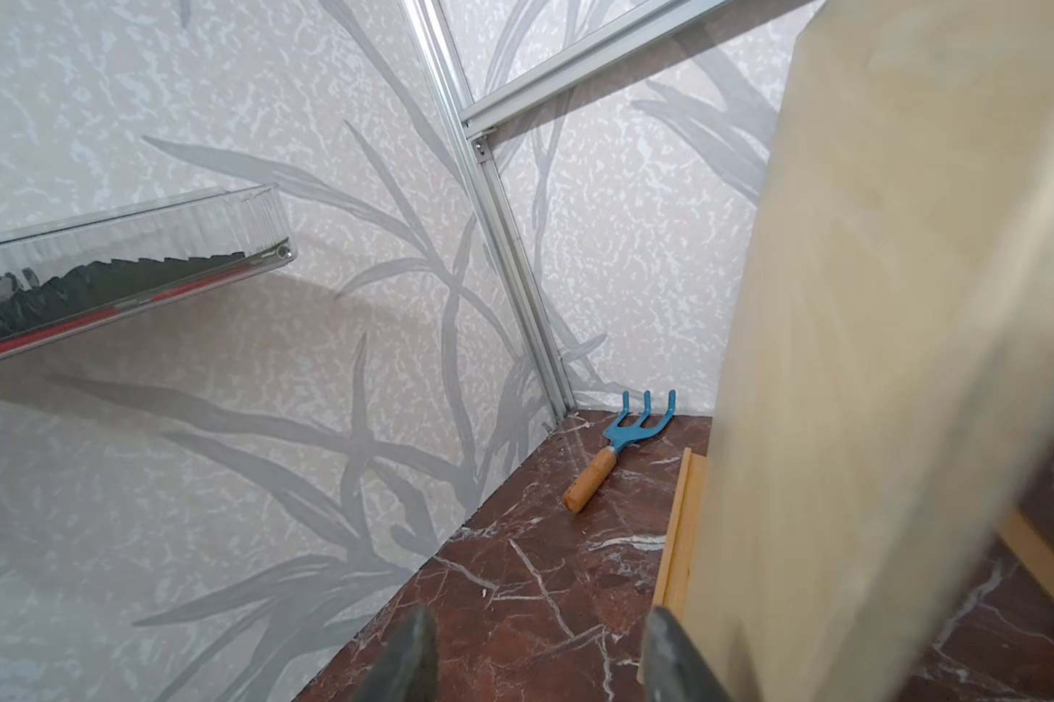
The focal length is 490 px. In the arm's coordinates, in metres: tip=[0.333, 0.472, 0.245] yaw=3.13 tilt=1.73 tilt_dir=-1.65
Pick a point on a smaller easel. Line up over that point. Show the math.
Smaller easel: at (1033, 551)
Spot straight below the gripper: below the image
Error right in the image ≈ 0.231 m
Error up in the image ≈ 0.176 m
Image right, in the arm's axes = (cos(yaw), sin(yaw)) = (cos(3.13), sin(3.13)) = (-1.000, 0.012)
Image up, in the arm's axes = (-sin(yaw), cos(yaw)) = (-0.012, -1.000)
Move = error right · image right + error up · image up = 0.231 · (-1.000, 0.012) + 0.176 · (-0.012, -1.000) = (-0.233, -0.173) m
Goal = tip + move = (0.333, 0.472) + (-0.233, -0.173) = (0.100, 0.299) m
Length of the move = √((-0.233)² + (-0.173)²) = 0.290 m
Lined up before moving (within 0.02 m)? 0.290 ≥ 0.02, so no
